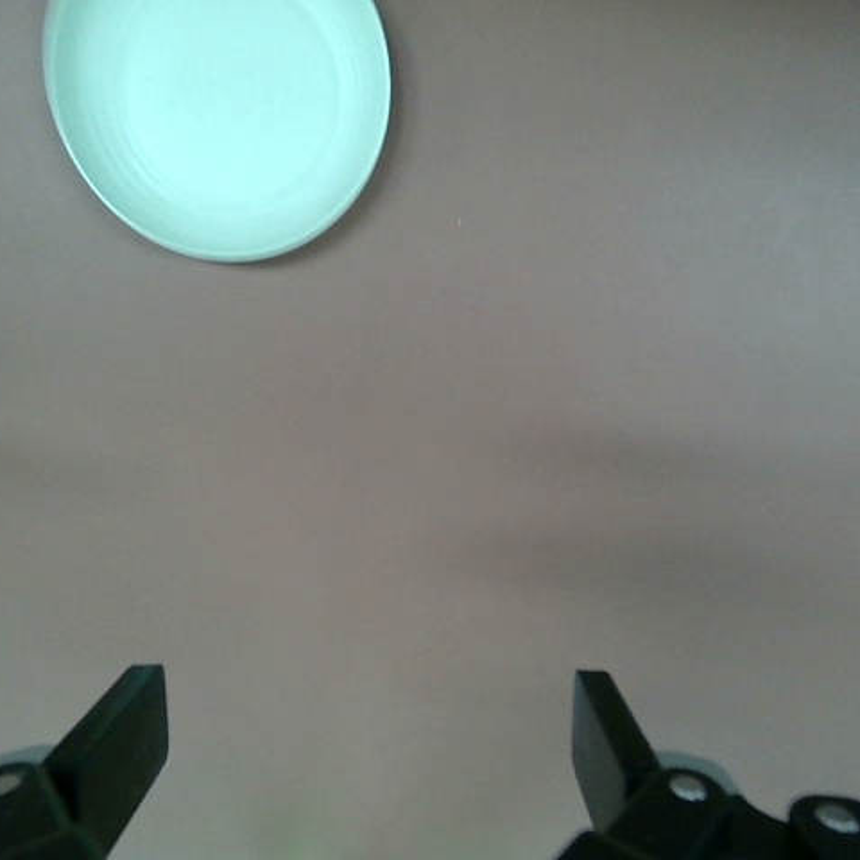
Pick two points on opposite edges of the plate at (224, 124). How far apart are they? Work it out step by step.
True span ~ 22.0 cm
Edges: (60, 130), (386, 130)
Span in pixels = 386 - 60 = 326 px
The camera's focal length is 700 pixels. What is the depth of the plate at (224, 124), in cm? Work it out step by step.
Depth = focal length * true span / span in pixels = 700 * 22.0 / 326 = 47.2 cm
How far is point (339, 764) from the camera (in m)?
0.61
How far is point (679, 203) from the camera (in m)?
0.51
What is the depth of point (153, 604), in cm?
57.3
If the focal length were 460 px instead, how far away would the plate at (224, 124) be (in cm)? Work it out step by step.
Depth = focal length * true span / span in pixels = 460 * 22.0 / 326 = 31.0 cm
